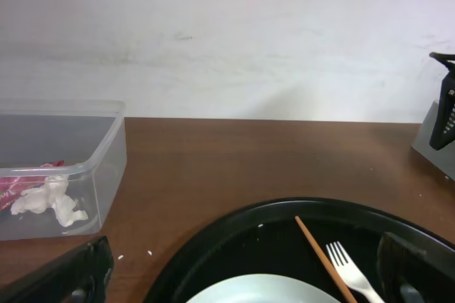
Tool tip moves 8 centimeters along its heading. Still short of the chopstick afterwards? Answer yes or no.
Yes.
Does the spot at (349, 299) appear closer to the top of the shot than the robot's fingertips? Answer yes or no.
No.
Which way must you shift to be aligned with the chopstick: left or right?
That's right.
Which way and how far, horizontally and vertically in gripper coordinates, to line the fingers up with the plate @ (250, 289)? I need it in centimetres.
The gripper should go 0.4 centimeters right and 14.9 centimeters down.
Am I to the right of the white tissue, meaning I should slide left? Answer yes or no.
Yes.
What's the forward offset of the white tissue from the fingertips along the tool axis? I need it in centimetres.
Approximately 14.9 centimeters.
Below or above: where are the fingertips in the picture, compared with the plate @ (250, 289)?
The fingertips appear above the plate @ (250, 289) in the picture.
